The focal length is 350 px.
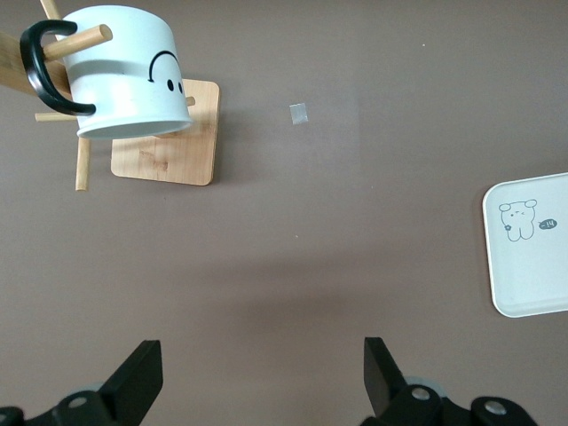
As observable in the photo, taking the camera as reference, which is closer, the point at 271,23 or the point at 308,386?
the point at 271,23

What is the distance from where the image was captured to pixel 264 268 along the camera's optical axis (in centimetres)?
55.8

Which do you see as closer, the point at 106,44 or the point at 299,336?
the point at 106,44

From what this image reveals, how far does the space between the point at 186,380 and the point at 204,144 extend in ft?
1.291

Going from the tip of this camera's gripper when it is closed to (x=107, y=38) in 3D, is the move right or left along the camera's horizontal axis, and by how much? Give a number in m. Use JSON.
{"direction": "left", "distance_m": 0.100}

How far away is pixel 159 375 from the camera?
5.81 inches

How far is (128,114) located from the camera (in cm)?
26.1

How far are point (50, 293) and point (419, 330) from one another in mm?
615

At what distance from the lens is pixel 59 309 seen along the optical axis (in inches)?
22.53

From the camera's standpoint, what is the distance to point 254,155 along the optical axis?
1.783 ft

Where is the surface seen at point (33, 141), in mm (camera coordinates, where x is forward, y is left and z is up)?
(549, 409, 121)

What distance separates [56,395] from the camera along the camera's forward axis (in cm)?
58.3

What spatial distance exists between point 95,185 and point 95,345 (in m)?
0.271

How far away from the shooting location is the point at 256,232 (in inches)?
21.79

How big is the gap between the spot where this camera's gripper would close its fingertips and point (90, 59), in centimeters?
24.0

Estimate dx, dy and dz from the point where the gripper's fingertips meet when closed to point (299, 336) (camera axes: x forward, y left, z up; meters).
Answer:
(0.401, -0.031, -0.135)

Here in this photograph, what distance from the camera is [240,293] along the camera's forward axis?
1.844 feet

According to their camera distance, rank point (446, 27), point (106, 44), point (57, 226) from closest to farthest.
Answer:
point (106, 44) < point (446, 27) < point (57, 226)

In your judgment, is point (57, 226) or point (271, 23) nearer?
point (271, 23)

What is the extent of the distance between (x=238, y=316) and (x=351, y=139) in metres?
0.338

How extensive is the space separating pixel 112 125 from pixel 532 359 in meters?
0.684

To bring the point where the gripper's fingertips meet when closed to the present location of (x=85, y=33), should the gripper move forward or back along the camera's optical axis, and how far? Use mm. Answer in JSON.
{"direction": "forward", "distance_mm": 47}

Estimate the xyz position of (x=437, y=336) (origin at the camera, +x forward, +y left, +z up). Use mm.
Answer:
(559, -247, -196)

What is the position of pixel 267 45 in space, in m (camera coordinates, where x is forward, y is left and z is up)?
(0.528, 0.030, 0.264)

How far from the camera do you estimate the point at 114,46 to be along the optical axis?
251 millimetres

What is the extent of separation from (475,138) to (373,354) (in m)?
0.508

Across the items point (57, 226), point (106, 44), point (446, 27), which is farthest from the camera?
point (57, 226)
